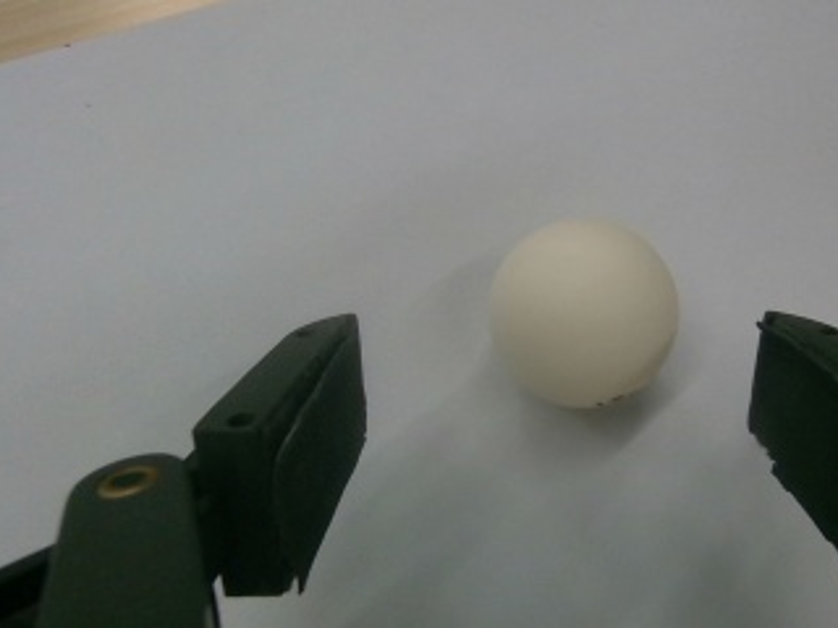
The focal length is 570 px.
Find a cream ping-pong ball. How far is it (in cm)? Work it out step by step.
Position in the image: (585, 307)
Endpoints: (491, 314), (676, 314)
Apparent size = 676 − 491 = 185 px
Physical size ≈ 3.7 cm
Depth = focal length × physical size ÷ apparent size = 570 × 3.7 ÷ 185 = 11.4 cm
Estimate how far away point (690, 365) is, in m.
0.141
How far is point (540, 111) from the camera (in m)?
0.191
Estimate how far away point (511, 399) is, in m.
0.133
